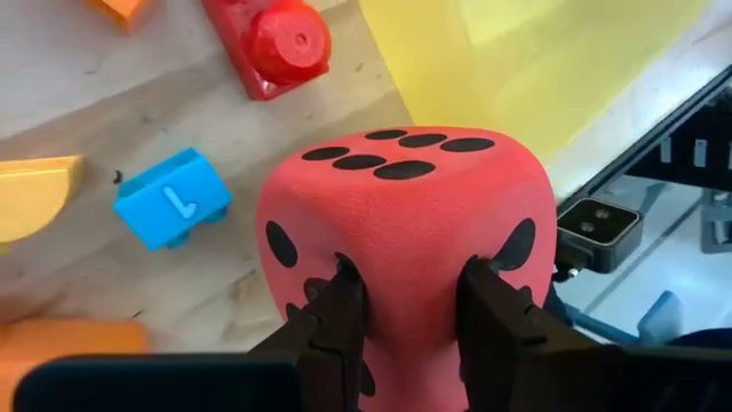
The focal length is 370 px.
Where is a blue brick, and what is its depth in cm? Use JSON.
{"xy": [173, 206], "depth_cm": 12.4}
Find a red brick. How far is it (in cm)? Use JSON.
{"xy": [276, 47], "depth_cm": 12.3}
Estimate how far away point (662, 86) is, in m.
0.327
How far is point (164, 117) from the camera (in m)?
0.143
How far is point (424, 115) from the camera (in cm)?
20.4
